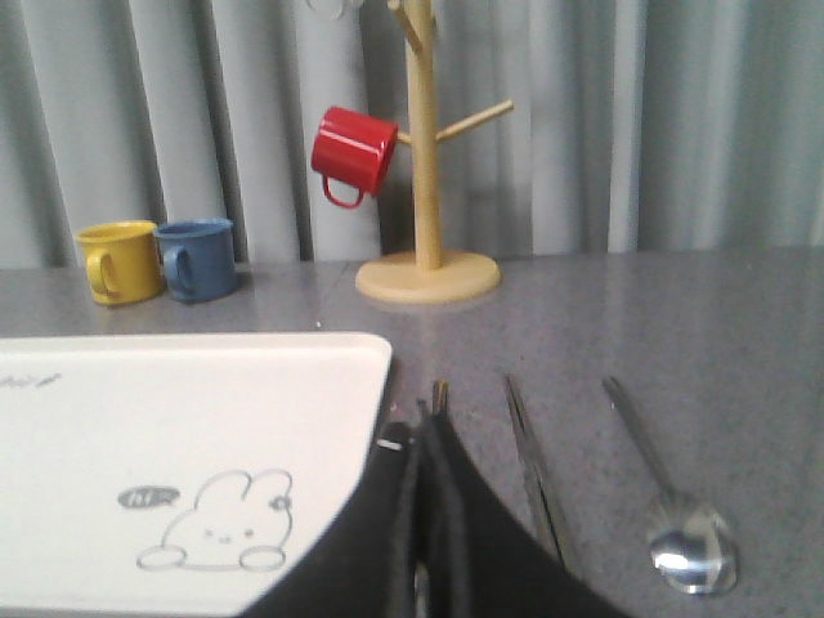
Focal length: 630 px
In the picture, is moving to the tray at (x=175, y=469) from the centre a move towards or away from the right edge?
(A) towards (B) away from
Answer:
B
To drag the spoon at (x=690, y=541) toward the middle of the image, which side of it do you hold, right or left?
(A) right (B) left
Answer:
B
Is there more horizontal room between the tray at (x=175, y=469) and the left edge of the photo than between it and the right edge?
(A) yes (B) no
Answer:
B
